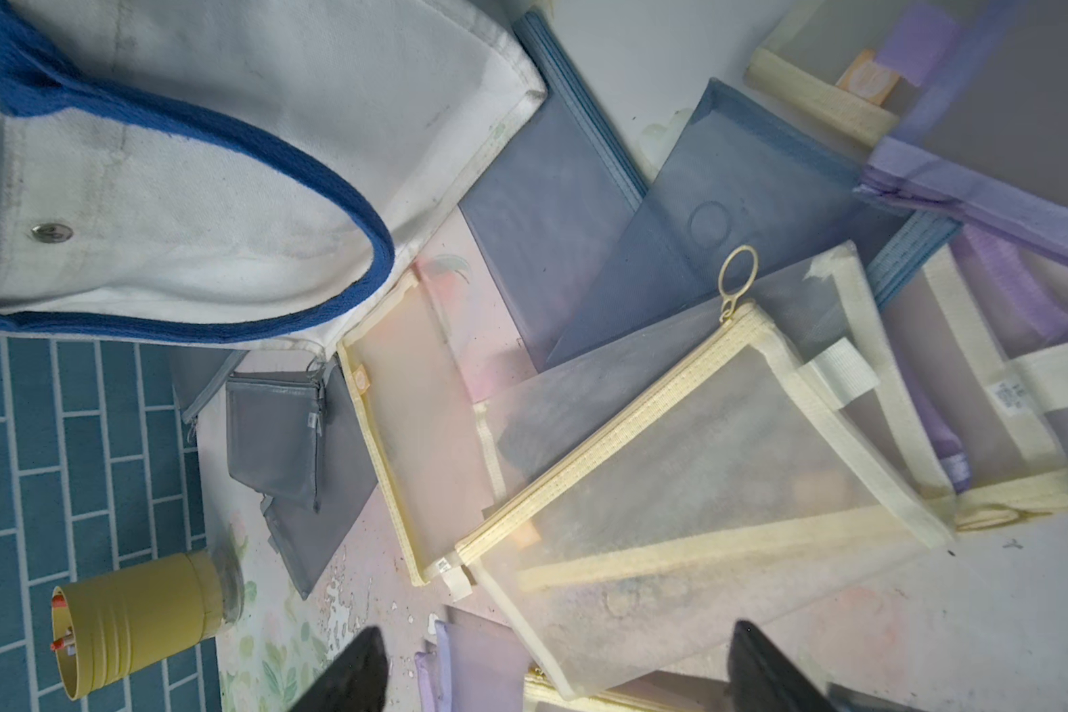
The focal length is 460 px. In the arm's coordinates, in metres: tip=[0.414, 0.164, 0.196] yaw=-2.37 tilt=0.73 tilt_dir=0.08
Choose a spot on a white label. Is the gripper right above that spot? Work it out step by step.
White label: pixel (1010, 394)
Spot straight below the gripper: (735, 481)
Gap right in the picture ≈ 0.103 m
Gap up in the picture ≈ 0.045 m
Picture right, in the arm's axes = (cos(yaw), sin(yaw)) = (cos(-2.37), sin(-2.37)) = (-0.717, -0.697)
Picture up, in the arm's axes = (-sin(yaw), cos(yaw)) = (0.697, -0.717)
Move = gap right * picture right + gap up * picture up = 0.103 * (-0.717, -0.697) + 0.045 * (0.697, -0.717) = (-0.042, -0.104) m
Goal = tip + move = (0.414, 0.164) + (-0.042, -0.104) = (0.372, 0.060) m
Distance to move = sqrt((-0.042)^2 + (-0.104)^2) = 0.112 m
Lined up (within 0.02 m)? 0.112 >= 0.02, so no
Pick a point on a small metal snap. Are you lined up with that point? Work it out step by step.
Small metal snap: pixel (49, 233)
Spot straight below the gripper: (735, 481)
Gap right in the picture ≈ -0.228 m
Gap up in the picture ≈ 0.104 m
Picture right, in the arm's axes = (cos(yaw), sin(yaw)) = (cos(-2.37), sin(-2.37)) = (-0.717, -0.697)
Picture up, in the arm's axes = (-sin(yaw), cos(yaw)) = (0.697, -0.717)
Move = gap right * picture right + gap up * picture up = -0.228 * (-0.717, -0.697) + 0.104 * (0.697, -0.717) = (0.236, 0.084) m
Goal = tip + move = (0.414, 0.164) + (0.236, 0.084) = (0.650, 0.248) m
Distance to move = sqrt(0.236^2 + 0.084^2) = 0.251 m
Lined up (within 0.02 m)? 0.251 >= 0.02, so no
